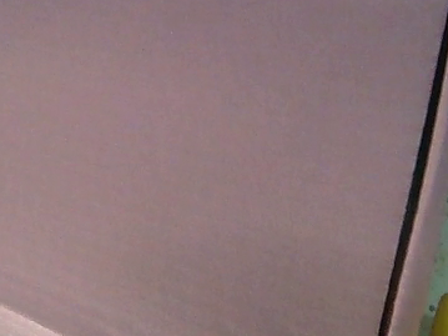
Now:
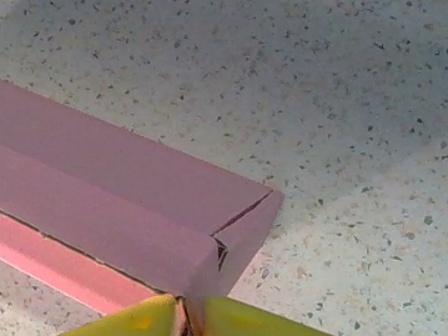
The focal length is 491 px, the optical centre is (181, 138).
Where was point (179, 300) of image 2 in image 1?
moved
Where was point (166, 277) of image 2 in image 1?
moved
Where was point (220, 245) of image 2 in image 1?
moved
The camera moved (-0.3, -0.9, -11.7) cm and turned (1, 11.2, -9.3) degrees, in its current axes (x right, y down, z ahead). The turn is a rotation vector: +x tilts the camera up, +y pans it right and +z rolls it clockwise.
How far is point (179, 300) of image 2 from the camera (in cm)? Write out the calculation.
Match in image 1: it moved, so can't triangulate
Estimated depth ≈ 9.8 cm
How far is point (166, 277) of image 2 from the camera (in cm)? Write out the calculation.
Match in image 1: it moved, so can't triangulate
Estimated depth ≈ 10.3 cm
